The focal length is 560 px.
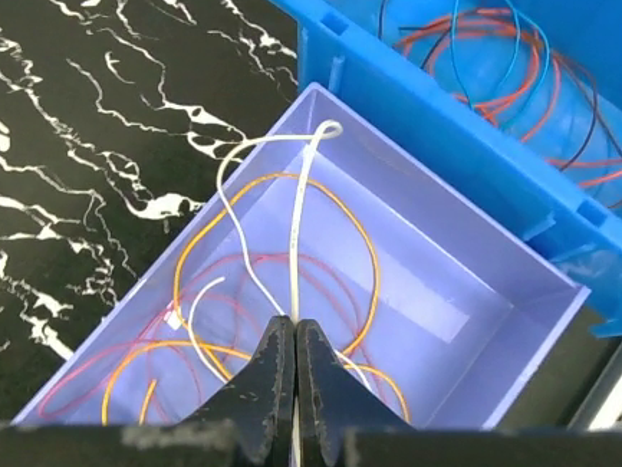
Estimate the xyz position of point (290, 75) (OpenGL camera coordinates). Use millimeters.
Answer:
(-13, 101, -364)

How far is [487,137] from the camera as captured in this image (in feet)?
0.778

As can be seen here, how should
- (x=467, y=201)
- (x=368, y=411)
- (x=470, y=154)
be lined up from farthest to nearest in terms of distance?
(x=467, y=201)
(x=470, y=154)
(x=368, y=411)

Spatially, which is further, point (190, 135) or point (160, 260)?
point (190, 135)

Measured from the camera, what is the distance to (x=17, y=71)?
0.356 meters

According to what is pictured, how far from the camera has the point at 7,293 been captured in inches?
12.71

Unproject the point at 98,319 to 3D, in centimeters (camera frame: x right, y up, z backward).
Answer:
(-12.3, -5.0, -32.2)

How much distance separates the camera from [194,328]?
31.9cm

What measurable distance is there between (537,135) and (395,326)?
15.2cm

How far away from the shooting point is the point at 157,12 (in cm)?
37.1

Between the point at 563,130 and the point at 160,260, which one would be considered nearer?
the point at 160,260

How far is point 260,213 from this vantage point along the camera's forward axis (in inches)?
13.24

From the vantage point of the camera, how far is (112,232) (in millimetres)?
334

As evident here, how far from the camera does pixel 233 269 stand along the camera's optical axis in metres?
0.328

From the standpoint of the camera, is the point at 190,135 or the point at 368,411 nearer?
the point at 368,411

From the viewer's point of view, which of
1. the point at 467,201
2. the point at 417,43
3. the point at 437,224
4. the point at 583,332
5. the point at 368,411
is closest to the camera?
the point at 368,411

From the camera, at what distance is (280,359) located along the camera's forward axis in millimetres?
110

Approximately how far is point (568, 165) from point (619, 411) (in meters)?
0.148

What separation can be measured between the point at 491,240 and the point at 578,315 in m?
0.102

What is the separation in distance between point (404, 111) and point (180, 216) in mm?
151

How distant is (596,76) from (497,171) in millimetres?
163

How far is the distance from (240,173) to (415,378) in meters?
0.153

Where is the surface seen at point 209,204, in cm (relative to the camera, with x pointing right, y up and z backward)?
(-4.8, 1.3, -26.7)
